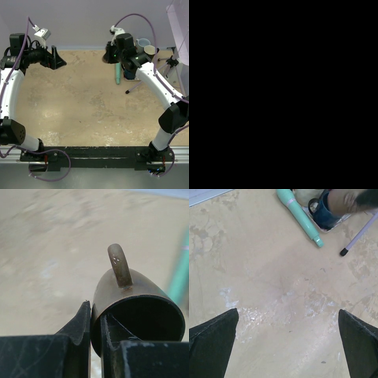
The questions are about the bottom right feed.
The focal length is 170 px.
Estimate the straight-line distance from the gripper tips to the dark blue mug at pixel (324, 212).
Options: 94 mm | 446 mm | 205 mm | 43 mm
446 mm
